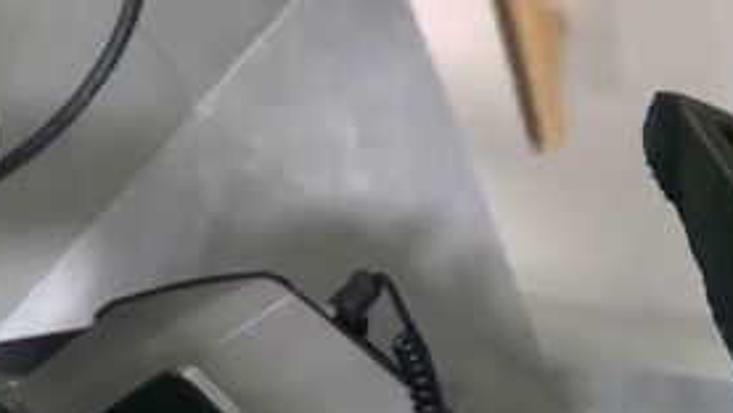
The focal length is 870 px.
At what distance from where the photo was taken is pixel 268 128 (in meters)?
0.96

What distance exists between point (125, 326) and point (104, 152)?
27.4cm

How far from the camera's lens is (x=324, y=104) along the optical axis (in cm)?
94.7

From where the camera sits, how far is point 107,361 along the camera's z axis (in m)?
0.72

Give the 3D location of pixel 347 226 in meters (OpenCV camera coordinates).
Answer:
(-0.022, 0.019, 0.903)

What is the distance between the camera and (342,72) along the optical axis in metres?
0.95

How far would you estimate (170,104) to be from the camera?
0.96m

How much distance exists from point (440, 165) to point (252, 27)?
0.28 m

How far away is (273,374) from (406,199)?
0.25m

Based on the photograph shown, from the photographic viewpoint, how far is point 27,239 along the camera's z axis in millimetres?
934

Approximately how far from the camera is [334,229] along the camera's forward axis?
906mm

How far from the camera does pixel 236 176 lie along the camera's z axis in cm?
96.0

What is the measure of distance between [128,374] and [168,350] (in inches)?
1.49

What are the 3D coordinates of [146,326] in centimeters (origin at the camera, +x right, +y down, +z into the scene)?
(-18.9, 10.3, 73.1)

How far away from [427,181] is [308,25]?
0.24m

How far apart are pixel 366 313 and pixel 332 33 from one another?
35.6 cm

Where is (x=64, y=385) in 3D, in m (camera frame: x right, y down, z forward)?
(-0.252, 0.149, 0.706)

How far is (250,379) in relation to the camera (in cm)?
72.4
